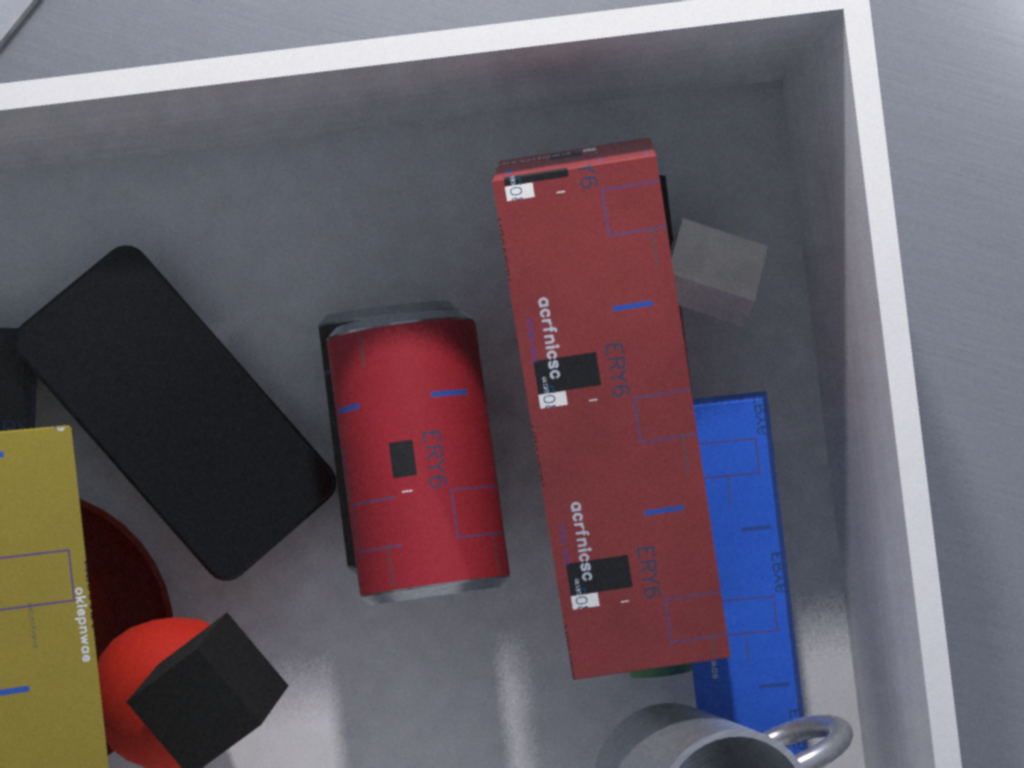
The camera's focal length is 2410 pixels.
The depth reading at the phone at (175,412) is 113cm.
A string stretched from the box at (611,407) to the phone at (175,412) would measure 25cm.
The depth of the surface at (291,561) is 116cm.
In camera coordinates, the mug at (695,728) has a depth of 100cm.
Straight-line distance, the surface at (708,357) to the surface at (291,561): 22cm.
